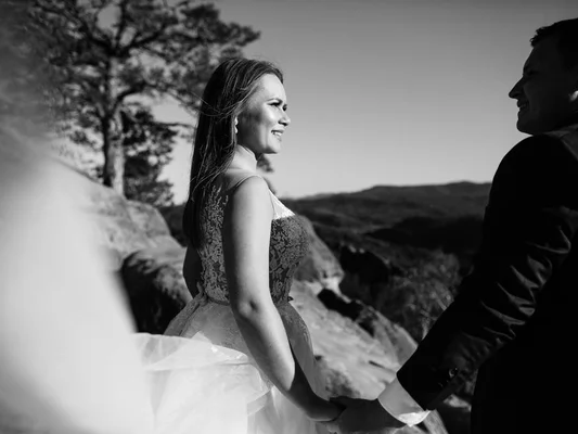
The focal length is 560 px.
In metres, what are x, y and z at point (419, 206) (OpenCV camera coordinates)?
(9.49, -0.75, 40.55)

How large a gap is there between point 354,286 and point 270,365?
19163mm

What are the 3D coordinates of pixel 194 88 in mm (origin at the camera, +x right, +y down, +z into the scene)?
(-2299, -3132, 13536)

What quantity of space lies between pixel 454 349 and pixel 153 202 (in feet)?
49.3

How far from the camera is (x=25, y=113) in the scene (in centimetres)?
125

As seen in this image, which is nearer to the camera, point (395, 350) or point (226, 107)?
point (226, 107)

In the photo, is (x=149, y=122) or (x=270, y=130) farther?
(x=149, y=122)

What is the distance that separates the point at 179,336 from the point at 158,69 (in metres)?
12.9

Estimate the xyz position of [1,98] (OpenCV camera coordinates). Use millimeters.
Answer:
(-612, -253, 1180)

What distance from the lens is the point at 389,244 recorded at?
92.8 ft

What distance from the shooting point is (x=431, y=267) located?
23467 millimetres

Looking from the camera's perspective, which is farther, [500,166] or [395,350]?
[395,350]

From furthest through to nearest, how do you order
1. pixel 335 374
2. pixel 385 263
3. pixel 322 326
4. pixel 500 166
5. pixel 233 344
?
pixel 385 263 → pixel 322 326 → pixel 335 374 → pixel 233 344 → pixel 500 166

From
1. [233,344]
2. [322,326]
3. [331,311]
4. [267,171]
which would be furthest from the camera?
[267,171]

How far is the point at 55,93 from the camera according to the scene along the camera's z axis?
1395mm

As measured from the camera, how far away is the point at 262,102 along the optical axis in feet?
6.98

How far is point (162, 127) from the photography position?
14859 millimetres

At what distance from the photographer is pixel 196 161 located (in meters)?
2.28

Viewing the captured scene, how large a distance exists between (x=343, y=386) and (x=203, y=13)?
37.0ft

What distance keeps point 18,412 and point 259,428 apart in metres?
0.85

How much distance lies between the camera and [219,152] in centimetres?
214

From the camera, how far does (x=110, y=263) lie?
1.95m

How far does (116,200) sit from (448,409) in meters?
7.81
